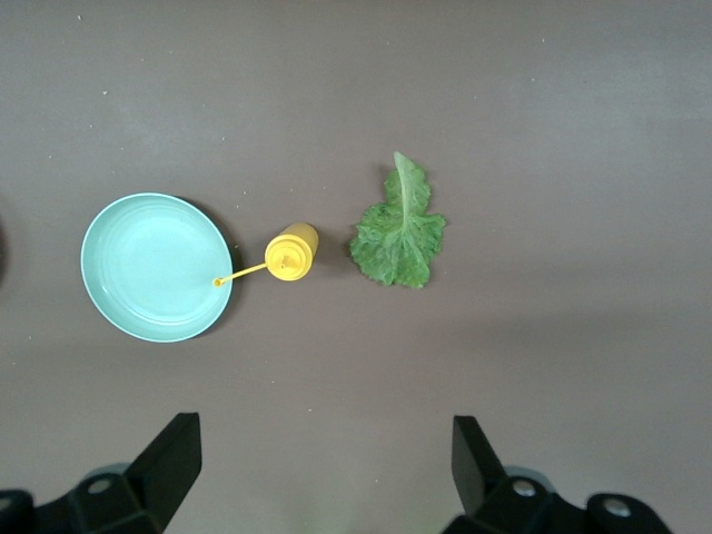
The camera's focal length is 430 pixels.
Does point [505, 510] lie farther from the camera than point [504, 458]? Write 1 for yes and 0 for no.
0
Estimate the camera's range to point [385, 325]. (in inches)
Somewhere near 23.3 inches.
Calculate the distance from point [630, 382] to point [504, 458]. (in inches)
Best guess: 8.2 inches.
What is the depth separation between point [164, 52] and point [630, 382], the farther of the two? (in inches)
Looks like 3.1 inches.
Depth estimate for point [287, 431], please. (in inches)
I'd say 24.7 inches.
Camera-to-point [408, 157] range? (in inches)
Point [408, 157] sits about 21.5 inches away.
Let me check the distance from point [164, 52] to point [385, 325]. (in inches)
Estimated: 17.5 inches.
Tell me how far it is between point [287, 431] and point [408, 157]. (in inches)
16.6 inches
